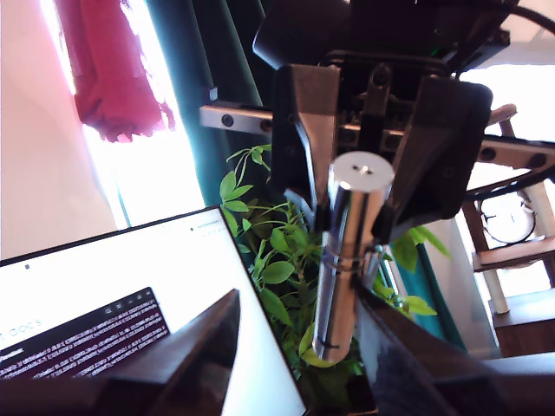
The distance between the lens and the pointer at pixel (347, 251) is 0.127 meters.
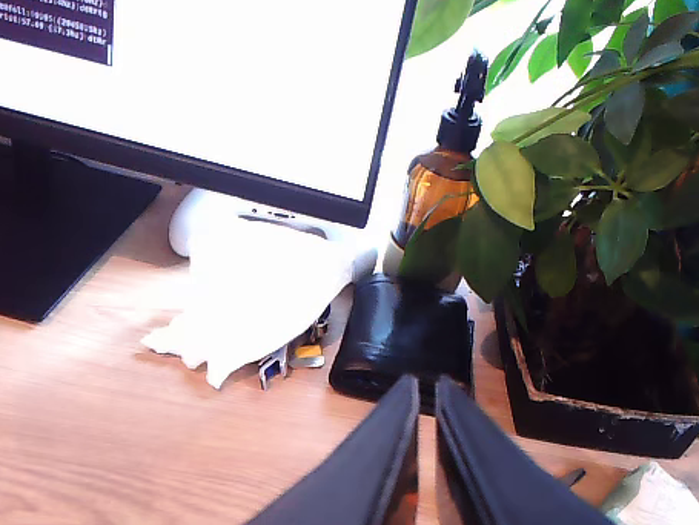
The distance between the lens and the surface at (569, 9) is 0.440 meters.
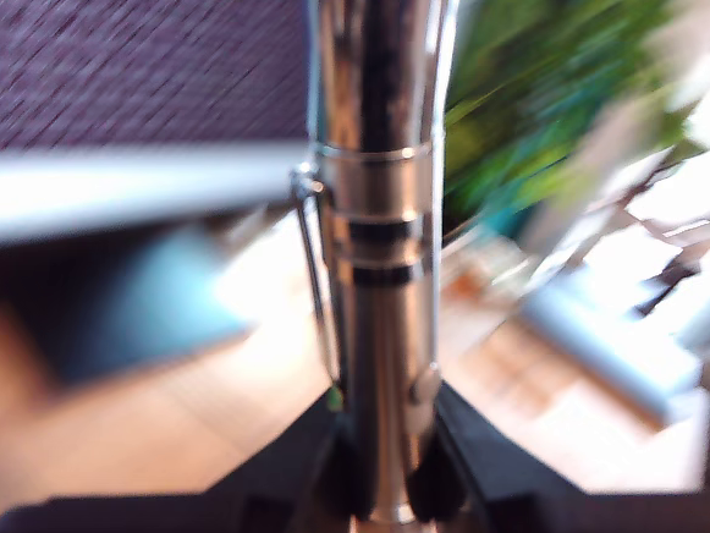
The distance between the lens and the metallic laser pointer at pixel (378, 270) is 0.079 meters.
